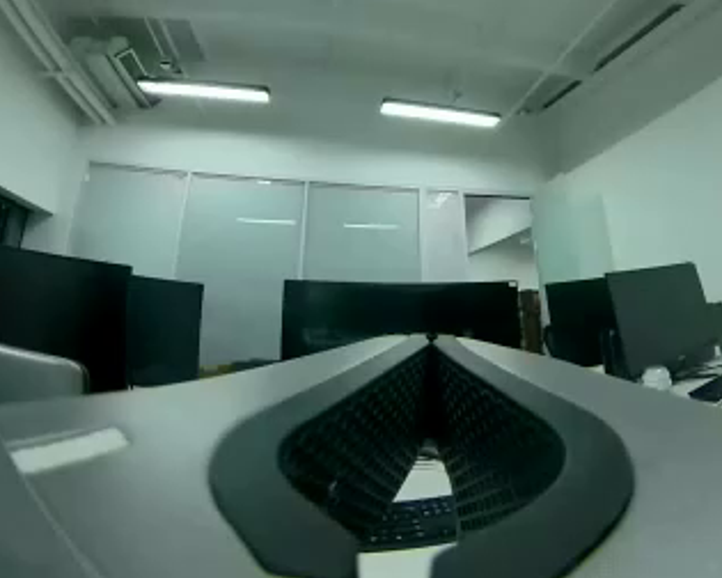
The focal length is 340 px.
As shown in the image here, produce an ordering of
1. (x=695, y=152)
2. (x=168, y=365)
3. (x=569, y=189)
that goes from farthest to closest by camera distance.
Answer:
(x=569, y=189), (x=695, y=152), (x=168, y=365)

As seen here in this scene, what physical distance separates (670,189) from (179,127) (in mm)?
4691

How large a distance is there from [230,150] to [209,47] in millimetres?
1118

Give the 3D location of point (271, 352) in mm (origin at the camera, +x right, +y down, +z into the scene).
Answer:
(-793, 572, 3262)

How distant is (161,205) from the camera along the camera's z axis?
324.0cm

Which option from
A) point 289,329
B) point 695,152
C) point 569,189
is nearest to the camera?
point 289,329

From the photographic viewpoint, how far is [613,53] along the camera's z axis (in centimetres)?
231.4

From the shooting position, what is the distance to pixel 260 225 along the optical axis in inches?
130.44

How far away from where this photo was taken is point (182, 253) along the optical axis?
3.23 m

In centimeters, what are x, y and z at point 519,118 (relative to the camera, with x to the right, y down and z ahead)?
(195.5, -206.8, 362.3)

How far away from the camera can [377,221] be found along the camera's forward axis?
3.44 meters

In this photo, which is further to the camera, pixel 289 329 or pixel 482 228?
pixel 482 228

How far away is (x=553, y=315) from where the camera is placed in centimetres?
129.6

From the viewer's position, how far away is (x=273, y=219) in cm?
332.8

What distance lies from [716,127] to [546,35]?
70.72 inches

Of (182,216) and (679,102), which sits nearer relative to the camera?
(679,102)

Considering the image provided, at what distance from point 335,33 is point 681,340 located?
3198 millimetres

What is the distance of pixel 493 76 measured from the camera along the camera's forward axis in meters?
3.06

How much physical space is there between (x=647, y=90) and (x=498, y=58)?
4.854 feet

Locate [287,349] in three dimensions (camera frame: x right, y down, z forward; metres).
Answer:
(-0.168, 0.141, 0.842)

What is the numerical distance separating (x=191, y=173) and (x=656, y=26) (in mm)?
4711

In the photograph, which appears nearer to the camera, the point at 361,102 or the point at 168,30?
the point at 168,30

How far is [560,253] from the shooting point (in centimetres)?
332.0
